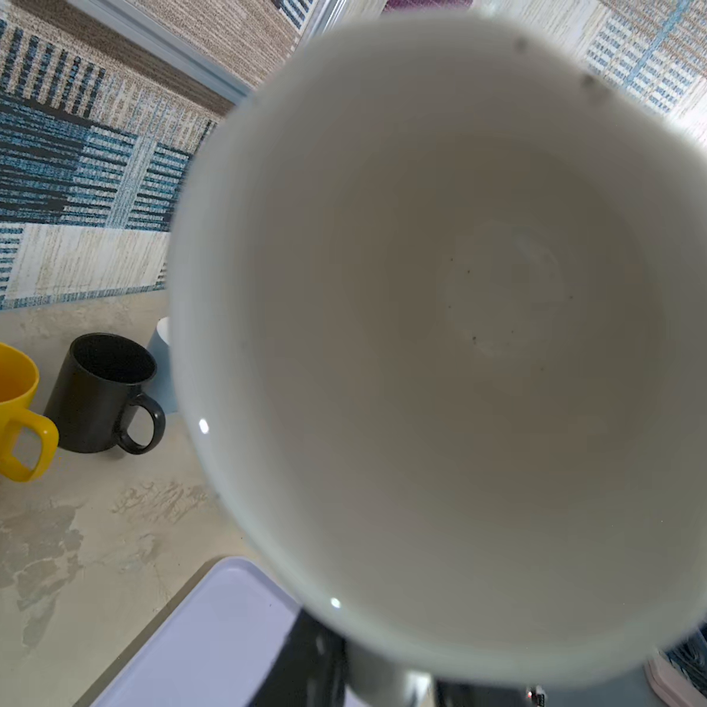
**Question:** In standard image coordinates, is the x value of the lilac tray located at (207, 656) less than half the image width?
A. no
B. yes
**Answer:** B

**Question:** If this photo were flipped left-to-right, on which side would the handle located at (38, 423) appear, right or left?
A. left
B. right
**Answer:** B

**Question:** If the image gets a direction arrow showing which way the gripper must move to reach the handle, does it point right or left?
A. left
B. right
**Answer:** A

